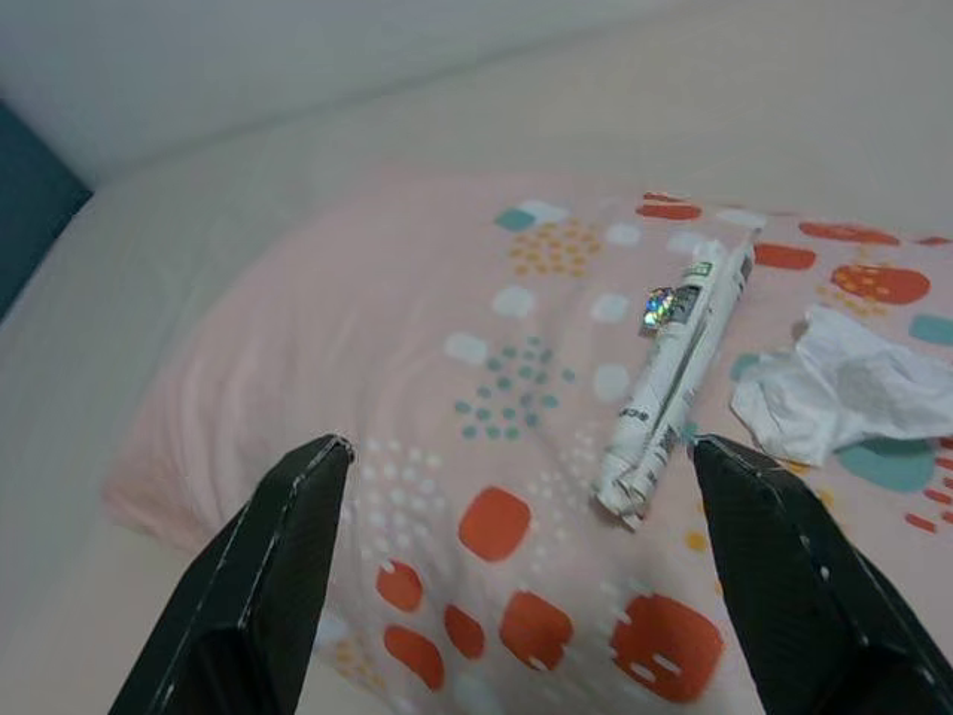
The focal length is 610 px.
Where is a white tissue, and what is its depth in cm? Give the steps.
Position in the image: (849, 386)
Opposite edges: (818, 465), (878, 337)
Size in pixels = sqrt((878 - 818)^2 + (465 - 337)^2) = 141 px
Physical size: about 5.4 cm
Depth = focal length * physical size / size in pixels = 610 * 5.4 / 141 = 23.4 cm
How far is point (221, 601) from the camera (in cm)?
7.0
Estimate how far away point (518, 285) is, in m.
0.342
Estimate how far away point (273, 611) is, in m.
0.075
